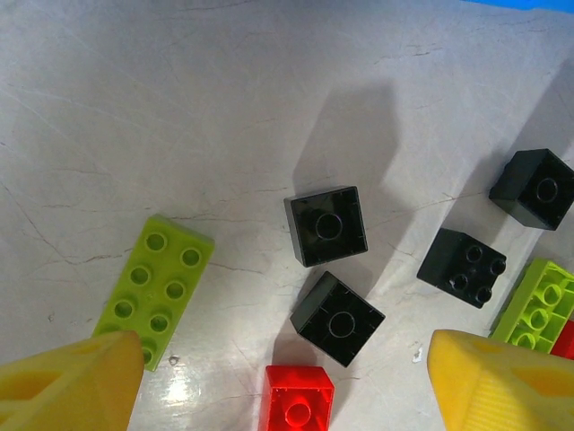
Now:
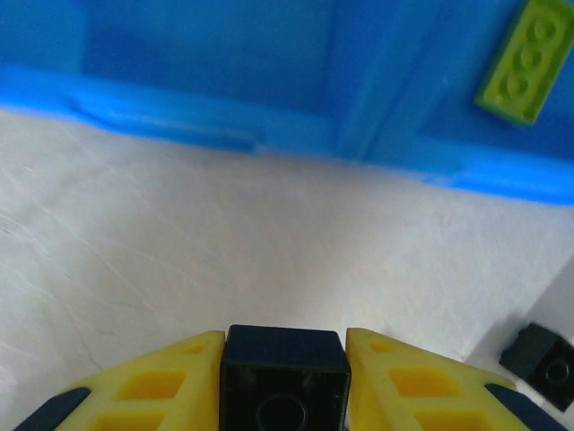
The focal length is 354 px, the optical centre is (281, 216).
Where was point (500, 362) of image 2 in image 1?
[490, 196]
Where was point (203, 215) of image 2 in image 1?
[154, 55]
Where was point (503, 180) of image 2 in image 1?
out of view
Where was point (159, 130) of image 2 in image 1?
out of view
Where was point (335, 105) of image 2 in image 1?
out of view
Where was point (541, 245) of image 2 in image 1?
[520, 73]
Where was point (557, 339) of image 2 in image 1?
[545, 155]
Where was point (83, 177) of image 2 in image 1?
out of view
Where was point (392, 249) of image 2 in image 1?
[370, 84]
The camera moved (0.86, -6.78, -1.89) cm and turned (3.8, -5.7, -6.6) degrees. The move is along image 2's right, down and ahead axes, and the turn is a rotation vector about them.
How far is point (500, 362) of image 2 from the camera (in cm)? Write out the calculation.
Match in image 1: (490, 196)
Lens distortion: small
Without the rotation = (490, 196) rotated by (-3.8, 5.7, 6.6) degrees = (540, 247)
Parallax in y = 247 - 362 = -115 px
Pixels from centre = 247 - 216 = 31 px
Depth = (focal length * move down - pixels from centre * move ahead) / parallax = (354 * (-6.78) - 31 * (-1.89)) / (-115) = (-2400.12 - (-58.59)) / (-115) = -2341.53 / (-115) = 20.4 cm
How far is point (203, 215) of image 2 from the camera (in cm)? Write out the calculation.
Match in image 1: (154, 55)
Lens distortion: small
Without the rotation = (154, 55) rotated by (-3.8, 5.7, 6.6) degrees = (212, 76)
Parallax in y = 76 - 215 = -139 px
Pixels from centre = 76 - 216 = -140 px
Depth = (focal length * move down - pixels from centre * move ahead) / parallax = (354 * (-6.78) - (-140) * (-1.89)) / (-139) = (-2400.12 - 264.6) / (-139) = -2664.72 / (-139) = 19.2 cm
